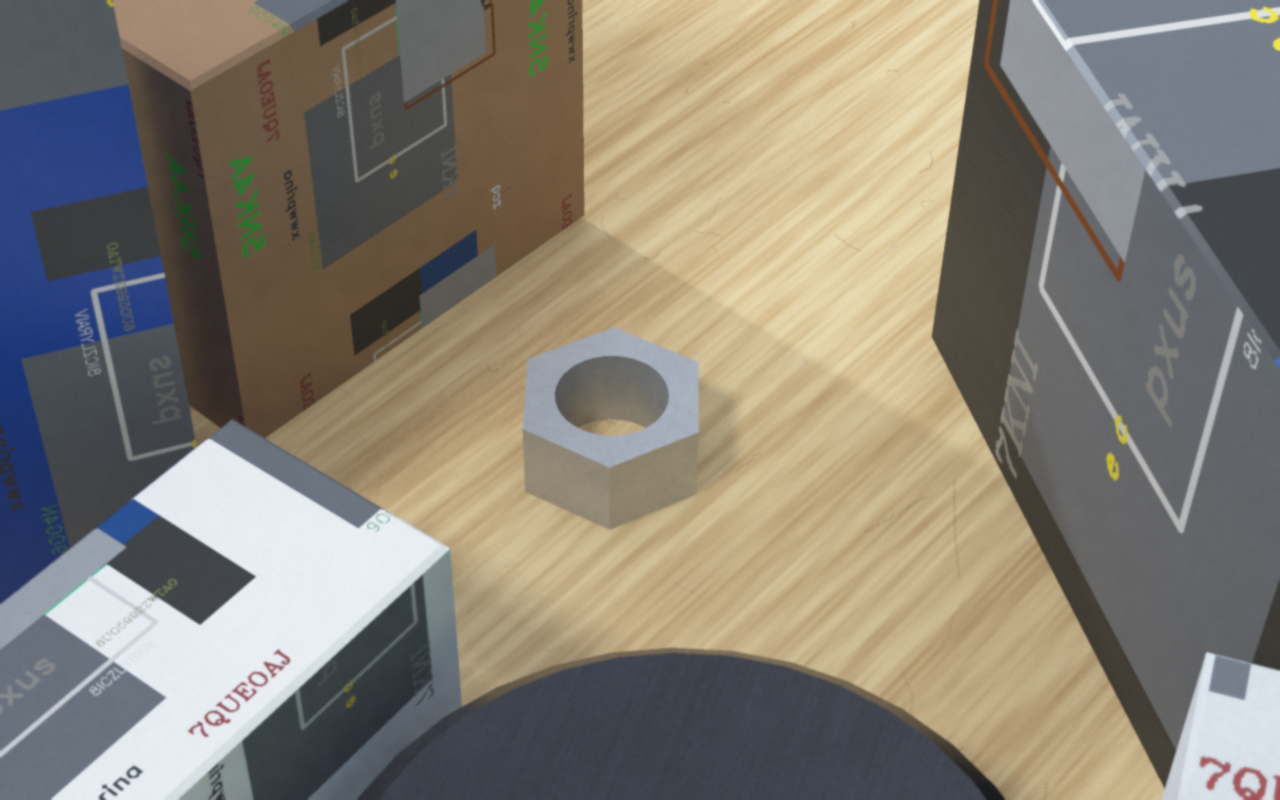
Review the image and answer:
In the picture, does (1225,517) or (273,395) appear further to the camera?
(273,395)

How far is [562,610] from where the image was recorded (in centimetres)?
31.2

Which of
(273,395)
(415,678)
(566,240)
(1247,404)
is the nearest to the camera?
(1247,404)

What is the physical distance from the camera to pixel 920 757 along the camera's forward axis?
25.2 cm

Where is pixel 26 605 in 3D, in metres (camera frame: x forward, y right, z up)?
(0.255, -0.071, -0.024)

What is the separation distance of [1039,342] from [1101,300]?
2.4cm

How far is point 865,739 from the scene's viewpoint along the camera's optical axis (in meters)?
0.254

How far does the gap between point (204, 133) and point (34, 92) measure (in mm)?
46

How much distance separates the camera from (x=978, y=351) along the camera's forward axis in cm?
33.2

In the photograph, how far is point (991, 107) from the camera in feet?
1.017

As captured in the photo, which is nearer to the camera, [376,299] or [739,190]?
[376,299]

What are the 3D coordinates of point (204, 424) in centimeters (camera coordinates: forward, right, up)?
(33.8, -6.7, -0.4)

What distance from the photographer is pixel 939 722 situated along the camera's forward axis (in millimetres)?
299

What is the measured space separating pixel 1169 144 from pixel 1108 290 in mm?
23

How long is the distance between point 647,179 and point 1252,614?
0.158 metres

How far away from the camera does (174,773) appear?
0.238 metres

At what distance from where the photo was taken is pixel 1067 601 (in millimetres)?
315

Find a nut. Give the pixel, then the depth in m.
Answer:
(611, 392), 0.336 m
